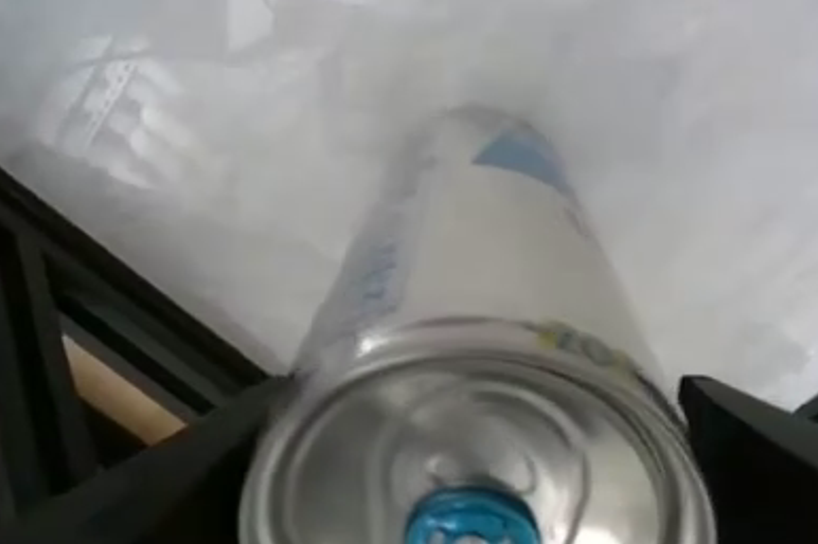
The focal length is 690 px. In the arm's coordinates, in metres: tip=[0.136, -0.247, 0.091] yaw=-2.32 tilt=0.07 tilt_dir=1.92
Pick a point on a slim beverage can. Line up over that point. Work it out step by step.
Slim beverage can: at (465, 424)
Spot straight below the gripper: (482, 404)
Offset right in the picture ≈ -0.004 m
Offset up in the picture ≈ 0.014 m, ignoring height (the point only appears below the landing spot because of the viewpoint)
Picture right, in the arm's axes = (cos(yaw), sin(yaw)) = (cos(-2.32), sin(-2.32)) = (-0.681, -0.732)
Picture up, in the arm's axes = (-sin(yaw), cos(yaw)) = (0.732, -0.681)
Move = offset right × picture right + offset up × picture up = -0.004 × (-0.681, -0.732) + 0.014 × (0.732, -0.681) = (0.013, -0.007) m
Goal = tip + move = (0.136, -0.247) + (0.013, -0.007) = (0.149, -0.254) m
Distance to move = √(0.013² + (-0.007)²) = 0.015 m
Lined up before the move (within 0.02 m)? 0.015 < 0.02, so yes
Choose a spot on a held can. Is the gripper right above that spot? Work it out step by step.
Held can: at (465, 468)
Spot straight below the gripper: (482, 404)
Offset right in the picture ≈ -0.004 m
Offset up in the picture ≈ 0.009 m, ignoring height (the point only appears below the landing spot because of the viewpoint)
Picture right, in the arm's axes = (cos(yaw), sin(yaw)) = (cos(-2.32), sin(-2.32)) = (-0.681, -0.732)
Picture up, in the arm's axes = (-sin(yaw), cos(yaw)) = (0.732, -0.681)
Move = offset right × picture right + offset up × picture up = -0.004 × (-0.681, -0.732) + 0.009 × (0.732, -0.681) = (0.009, -0.003) m
Goal = tip + move = (0.136, -0.247) + (0.009, -0.003) = (0.145, -0.250) m
Distance to move = √(0.009² + (-0.003)²) = 0.009 m
Lined up (within 0.02 m)? 0.009 < 0.02, so yes
